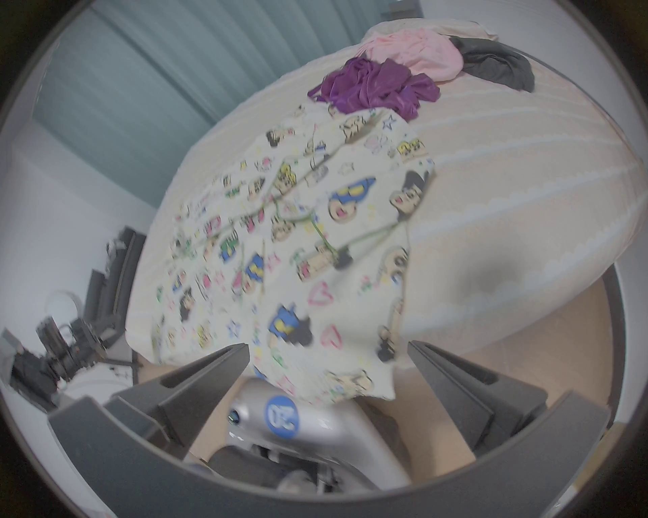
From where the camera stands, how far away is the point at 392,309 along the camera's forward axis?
0.442 ft

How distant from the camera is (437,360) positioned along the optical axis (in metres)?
0.062

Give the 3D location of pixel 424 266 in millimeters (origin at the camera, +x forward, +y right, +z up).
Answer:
(136, 86, -6)

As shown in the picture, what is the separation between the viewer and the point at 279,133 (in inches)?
11.10

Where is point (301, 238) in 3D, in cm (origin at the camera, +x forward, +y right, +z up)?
(19.1, -2.4, 2.3)

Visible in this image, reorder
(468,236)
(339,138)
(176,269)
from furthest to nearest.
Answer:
(176,269) > (339,138) > (468,236)

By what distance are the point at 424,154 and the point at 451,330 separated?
0.562 feet

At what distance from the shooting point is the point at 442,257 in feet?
0.433

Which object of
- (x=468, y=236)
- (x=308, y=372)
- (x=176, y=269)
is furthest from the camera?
(x=176, y=269)

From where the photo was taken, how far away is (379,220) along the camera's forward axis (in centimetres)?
15.3

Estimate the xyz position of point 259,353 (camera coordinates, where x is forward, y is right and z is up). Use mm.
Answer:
(172, -70, -104)

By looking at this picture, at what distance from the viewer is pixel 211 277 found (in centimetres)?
25.2

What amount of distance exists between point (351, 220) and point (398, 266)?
6.1 cm

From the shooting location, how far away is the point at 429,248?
139mm

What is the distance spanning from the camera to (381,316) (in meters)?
0.136

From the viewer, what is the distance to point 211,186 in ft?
1.290

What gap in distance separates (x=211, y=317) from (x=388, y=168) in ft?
1.008

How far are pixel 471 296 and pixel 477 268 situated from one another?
0.078 ft

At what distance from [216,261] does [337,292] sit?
217 millimetres

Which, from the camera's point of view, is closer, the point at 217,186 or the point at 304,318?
the point at 304,318

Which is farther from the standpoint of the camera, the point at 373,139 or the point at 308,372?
the point at 373,139

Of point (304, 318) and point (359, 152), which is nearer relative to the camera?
point (304, 318)

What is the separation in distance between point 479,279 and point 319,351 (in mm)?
151
